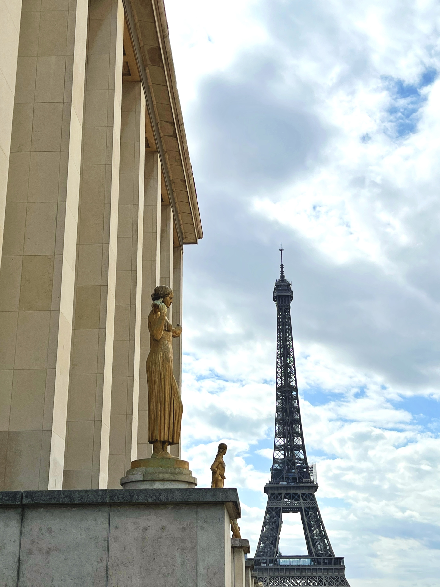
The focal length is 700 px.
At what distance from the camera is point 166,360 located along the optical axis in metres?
12.8

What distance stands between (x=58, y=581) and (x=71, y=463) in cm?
856

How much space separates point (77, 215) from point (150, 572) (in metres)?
10.5

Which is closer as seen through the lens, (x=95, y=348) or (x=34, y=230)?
(x=34, y=230)

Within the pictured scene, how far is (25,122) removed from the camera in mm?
16062

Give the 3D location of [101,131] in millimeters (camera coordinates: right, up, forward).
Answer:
(-3401, 4649, 20203)

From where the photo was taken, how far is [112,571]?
9688 millimetres

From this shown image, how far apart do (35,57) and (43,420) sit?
8.50 m

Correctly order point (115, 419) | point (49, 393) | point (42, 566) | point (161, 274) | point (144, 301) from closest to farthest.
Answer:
point (42, 566) → point (49, 393) → point (115, 419) → point (144, 301) → point (161, 274)

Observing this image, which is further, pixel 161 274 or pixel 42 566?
pixel 161 274

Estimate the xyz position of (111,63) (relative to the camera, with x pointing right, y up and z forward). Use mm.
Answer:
(-3222, 6803, 20812)

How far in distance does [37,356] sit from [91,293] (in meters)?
5.03

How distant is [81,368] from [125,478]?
7.65m

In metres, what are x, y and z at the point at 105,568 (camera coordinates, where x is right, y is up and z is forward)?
(-1.58, -3.80, 9.69)

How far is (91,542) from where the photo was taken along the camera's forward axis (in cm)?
983

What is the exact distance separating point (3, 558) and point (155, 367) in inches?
166

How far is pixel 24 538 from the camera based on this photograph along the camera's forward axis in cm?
980

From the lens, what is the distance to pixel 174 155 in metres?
32.2

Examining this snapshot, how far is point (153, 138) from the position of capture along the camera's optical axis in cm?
3003

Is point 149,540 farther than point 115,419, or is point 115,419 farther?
point 115,419

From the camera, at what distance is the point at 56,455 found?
14055 mm

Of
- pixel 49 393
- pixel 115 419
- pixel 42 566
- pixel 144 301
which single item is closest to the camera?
pixel 42 566

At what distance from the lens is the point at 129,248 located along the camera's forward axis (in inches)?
934
